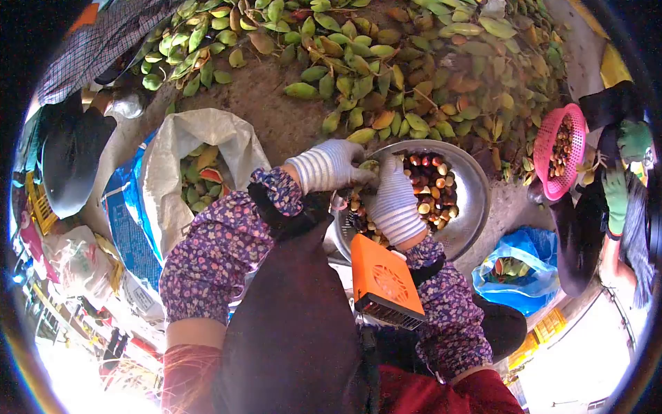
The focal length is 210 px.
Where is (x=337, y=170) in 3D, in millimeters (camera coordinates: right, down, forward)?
(9, -46, 272)

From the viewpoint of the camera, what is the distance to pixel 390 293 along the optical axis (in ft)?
0.639

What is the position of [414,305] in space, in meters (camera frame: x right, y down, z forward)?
(0.091, 0.107, 0.201)

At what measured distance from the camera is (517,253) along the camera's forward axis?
0.473 meters

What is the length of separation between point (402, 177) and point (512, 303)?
2.387 feet

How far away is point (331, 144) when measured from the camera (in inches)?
11.75

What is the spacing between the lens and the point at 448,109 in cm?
37.3

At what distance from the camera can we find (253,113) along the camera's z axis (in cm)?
40.7

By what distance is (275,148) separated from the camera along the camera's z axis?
45.0 cm

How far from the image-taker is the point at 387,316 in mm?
186

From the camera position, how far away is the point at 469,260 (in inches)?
25.00

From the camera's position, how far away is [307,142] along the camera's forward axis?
0.439 meters

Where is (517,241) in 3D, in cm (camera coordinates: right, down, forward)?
(62.6, 10.7, 50.3)

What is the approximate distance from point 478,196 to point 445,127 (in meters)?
0.169
